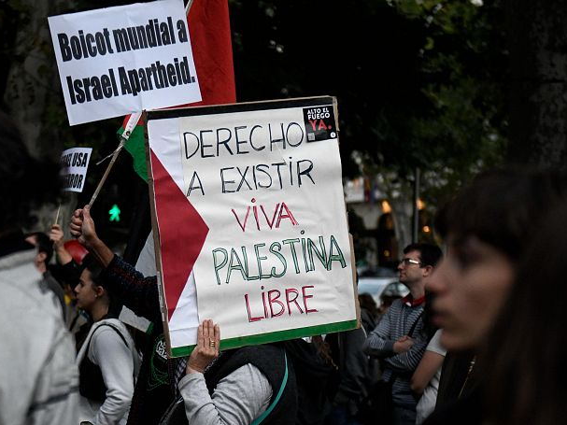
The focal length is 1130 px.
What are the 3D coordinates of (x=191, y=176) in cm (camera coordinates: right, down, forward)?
(-37, -15, 456)

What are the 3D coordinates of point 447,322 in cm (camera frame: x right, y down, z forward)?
(31, 21, 214)

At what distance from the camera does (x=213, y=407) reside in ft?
13.3

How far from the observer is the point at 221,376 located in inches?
168

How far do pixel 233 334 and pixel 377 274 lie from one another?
135 ft

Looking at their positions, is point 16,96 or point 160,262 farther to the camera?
point 16,96

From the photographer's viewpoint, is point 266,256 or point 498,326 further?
point 266,256

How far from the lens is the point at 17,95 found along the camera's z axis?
11.2 metres

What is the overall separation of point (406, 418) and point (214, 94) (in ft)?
7.06

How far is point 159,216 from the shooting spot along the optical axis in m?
4.44

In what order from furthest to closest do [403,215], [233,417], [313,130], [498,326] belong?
[403,215] > [313,130] > [233,417] > [498,326]

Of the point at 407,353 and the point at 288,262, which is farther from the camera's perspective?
the point at 407,353

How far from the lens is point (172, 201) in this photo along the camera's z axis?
14.7 feet

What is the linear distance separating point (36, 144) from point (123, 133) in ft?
19.2

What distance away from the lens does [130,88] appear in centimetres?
568

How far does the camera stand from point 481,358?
5.66 ft

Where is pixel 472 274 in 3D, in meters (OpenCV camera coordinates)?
(0.35, 0.12, 2.12)

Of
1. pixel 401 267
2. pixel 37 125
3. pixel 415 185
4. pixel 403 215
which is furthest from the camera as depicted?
pixel 403 215

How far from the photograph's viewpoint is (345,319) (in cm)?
476

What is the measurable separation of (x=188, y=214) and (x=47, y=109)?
6645 millimetres

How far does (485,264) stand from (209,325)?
93.5 inches

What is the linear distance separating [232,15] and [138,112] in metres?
9.73

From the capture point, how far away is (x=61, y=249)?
753 centimetres
